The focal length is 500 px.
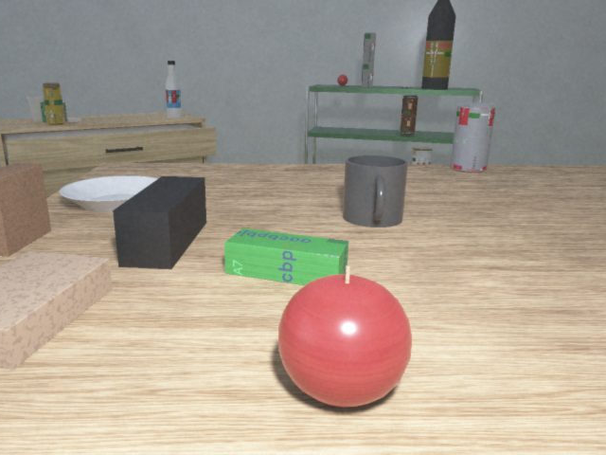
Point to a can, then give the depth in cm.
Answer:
[472, 136], 91.5 cm

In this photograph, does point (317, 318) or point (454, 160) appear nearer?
point (317, 318)

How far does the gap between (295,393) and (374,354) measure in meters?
0.071

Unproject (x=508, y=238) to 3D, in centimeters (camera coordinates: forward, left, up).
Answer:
(60.0, -24.2, -1.3)

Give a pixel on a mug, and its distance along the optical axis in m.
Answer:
[366,188], 0.613 m

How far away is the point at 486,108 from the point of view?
898 millimetres

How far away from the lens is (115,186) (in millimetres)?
742

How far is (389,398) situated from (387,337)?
0.197 ft

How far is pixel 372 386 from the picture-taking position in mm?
274

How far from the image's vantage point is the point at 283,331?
0.292 metres

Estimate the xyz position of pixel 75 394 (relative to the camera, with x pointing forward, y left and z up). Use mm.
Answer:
(304, 141, -104)

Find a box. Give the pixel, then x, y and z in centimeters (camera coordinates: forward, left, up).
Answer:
(284,256), at (45.8, 1.7, -2.7)

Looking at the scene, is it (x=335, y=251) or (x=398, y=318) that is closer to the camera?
(x=398, y=318)

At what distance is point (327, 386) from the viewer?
0.898ft

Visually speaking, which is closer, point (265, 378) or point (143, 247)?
point (265, 378)

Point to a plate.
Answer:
(105, 191)

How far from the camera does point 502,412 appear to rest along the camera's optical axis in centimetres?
30.3

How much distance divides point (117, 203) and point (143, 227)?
7.25 inches

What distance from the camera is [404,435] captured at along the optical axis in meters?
0.282

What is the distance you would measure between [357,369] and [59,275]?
0.862 ft

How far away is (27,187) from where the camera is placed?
1.755ft
